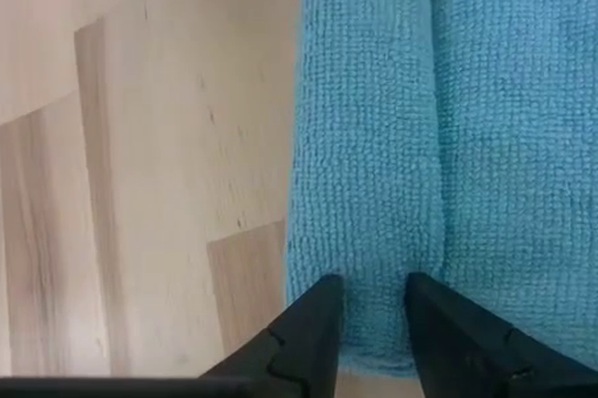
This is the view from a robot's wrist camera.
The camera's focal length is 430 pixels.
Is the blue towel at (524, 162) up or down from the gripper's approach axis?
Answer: up
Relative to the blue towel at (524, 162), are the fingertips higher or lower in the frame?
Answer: lower
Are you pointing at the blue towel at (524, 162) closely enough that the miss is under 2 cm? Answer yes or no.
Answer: no
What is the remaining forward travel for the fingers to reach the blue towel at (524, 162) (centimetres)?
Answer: 1.0
